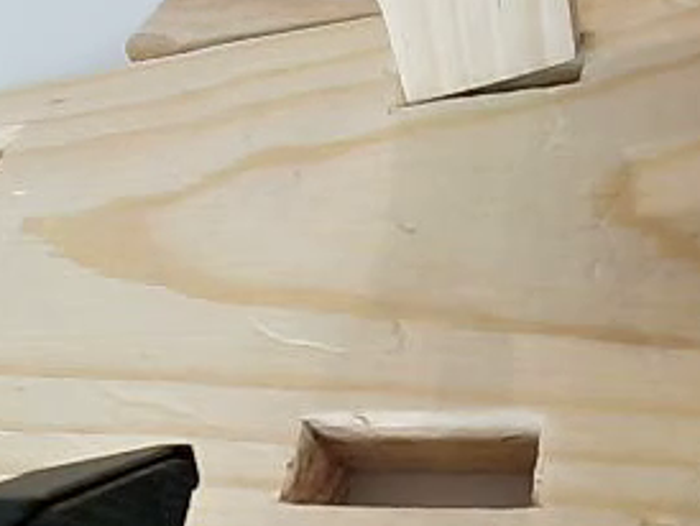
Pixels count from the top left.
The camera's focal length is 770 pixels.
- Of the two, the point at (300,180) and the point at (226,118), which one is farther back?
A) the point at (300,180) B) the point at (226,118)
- B
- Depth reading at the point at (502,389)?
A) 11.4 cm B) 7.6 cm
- A
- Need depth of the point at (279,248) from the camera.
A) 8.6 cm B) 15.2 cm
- B
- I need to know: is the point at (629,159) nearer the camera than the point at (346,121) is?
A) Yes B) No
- A
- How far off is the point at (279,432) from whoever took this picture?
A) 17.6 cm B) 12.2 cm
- B
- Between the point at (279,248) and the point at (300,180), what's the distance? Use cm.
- 1.8 cm.
